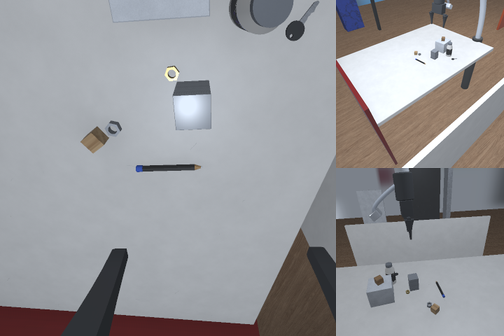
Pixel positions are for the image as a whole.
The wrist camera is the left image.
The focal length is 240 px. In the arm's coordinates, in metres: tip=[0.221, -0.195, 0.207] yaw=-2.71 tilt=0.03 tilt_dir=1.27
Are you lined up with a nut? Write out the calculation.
Nut: pixel (169, 76)
Where the gripper would land: (206, 114)
Gap right in the picture: about -0.047 m
Gap up in the picture: about 0.029 m
Picture right, in the arm's axes = (cos(yaw), sin(yaw)) = (cos(-2.71), sin(-2.71)) = (-0.908, -0.418)
Picture up, in the arm's axes = (-sin(yaw), cos(yaw)) = (0.418, -0.908)
Move = gap right * picture right + gap up * picture up = -0.047 * (-0.908, -0.418) + 0.029 * (0.418, -0.908) = (0.055, -0.007) m
New position = tip + move = (0.221, -0.195) + (0.055, -0.007) = (0.276, -0.202) m
Distance to move = sqrt(0.055^2 + (-0.007)^2) = 0.055 m
Lined up (within 0.02 m)? 0.055 >= 0.02, so no
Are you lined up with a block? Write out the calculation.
Block: pixel (193, 105)
Where the gripper would land: (206, 114)
Gap right in the picture: about -0.016 m
Gap up in the picture: about 0.011 m
Picture right, in the arm's axes = (cos(yaw), sin(yaw)) = (cos(-2.71), sin(-2.71)) = (-0.908, -0.418)
Picture up, in the arm's axes = (-sin(yaw), cos(yaw)) = (0.418, -0.908)
Move = gap right * picture right + gap up * picture up = -0.016 * (-0.908, -0.418) + 0.011 * (0.418, -0.908) = (0.019, -0.003) m
New position = tip + move = (0.221, -0.195) + (0.019, -0.003) = (0.240, -0.198) m
Distance to move = sqrt(0.019^2 + (-0.003)^2) = 0.019 m
Lined up (within 0.02 m)? 0.019 < 0.02, so yes
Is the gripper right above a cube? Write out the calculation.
Cube: pixel (94, 140)
Where the gripper would land: (206, 114)
Gap right in the picture: about -0.156 m
Gap up in the picture: about -0.052 m
Picture right, in the arm's axes = (cos(yaw), sin(yaw)) = (cos(-2.71), sin(-2.71)) = (-0.908, -0.418)
Picture up, in the arm's axes = (-sin(yaw), cos(yaw)) = (0.418, -0.908)
Move = gap right * picture right + gap up * picture up = -0.156 * (-0.908, -0.418) + (-0.052) * (0.418, -0.908) = (0.120, 0.112) m
New position = tip + move = (0.221, -0.195) + (0.120, 0.112) = (0.341, -0.083) m
Distance to move = sqrt(0.120^2 + 0.112^2) = 0.164 m
Lined up (within 0.02 m)? 0.164 >= 0.02, so no
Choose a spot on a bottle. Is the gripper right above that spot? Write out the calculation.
Bottle: pixel (259, 14)
Where the gripper would land: (206, 114)
Gap right in the picture: about 0.038 m
Gap up in the picture: about 0.096 m
Picture right, in the arm's axes = (cos(yaw), sin(yaw)) = (cos(-2.71), sin(-2.71)) = (-0.908, -0.418)
Picture up, in the arm's axes = (-sin(yaw), cos(yaw)) = (0.418, -0.908)
Move = gap right * picture right + gap up * picture up = 0.038 * (-0.908, -0.418) + 0.096 * (0.418, -0.908) = (0.006, -0.103) m
New position = tip + move = (0.221, -0.195) + (0.006, -0.103) = (0.227, -0.298) m
Distance to move = sqrt(0.006^2 + (-0.103)^2) = 0.103 m
Lined up (within 0.02 m)? 0.103 >= 0.02, so no
